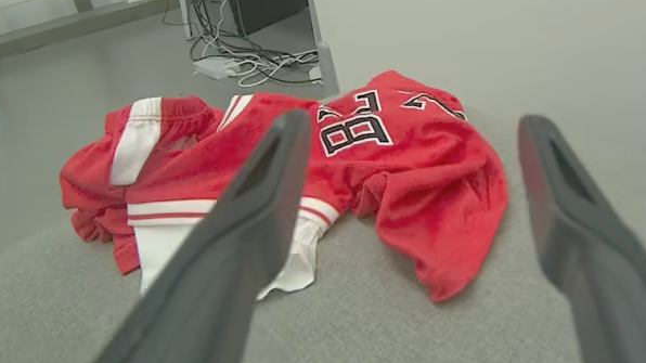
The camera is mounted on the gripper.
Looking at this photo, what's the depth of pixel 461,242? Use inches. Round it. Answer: ~13 inches
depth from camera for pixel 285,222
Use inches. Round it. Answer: ~4 inches
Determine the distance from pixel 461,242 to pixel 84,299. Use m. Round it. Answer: ~0.26 metres
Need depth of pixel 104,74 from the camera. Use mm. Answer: ~2332 millimetres
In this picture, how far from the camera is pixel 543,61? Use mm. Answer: ~755 millimetres
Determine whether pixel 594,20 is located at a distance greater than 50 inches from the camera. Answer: no
